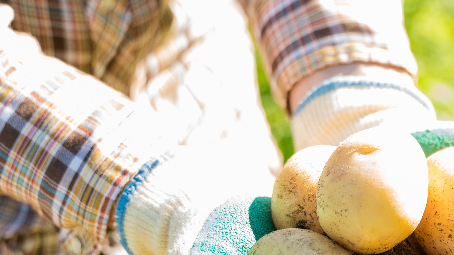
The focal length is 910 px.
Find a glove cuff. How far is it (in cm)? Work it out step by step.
Position in the image: (356, 110)
Opposite edges: (292, 118), (429, 100)
Apparent span = √((429 − 292)² + (118 − 100)²) = 138 px
Actual span ≈ 9.3 cm
Depth = focal length × actual span / apparent span = 910 × 9.3 / 138 = 61.3 cm
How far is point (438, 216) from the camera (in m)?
0.55
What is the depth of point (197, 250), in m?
0.50
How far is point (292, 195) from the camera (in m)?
0.54
